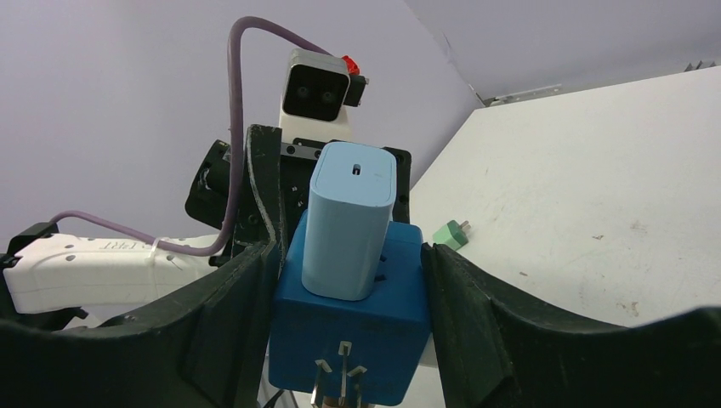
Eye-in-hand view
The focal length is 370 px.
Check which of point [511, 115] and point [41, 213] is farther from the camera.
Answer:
point [511, 115]
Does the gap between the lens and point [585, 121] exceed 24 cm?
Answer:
yes
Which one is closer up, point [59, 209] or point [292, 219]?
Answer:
point [292, 219]
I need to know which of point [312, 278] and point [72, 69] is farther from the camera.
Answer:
point [72, 69]
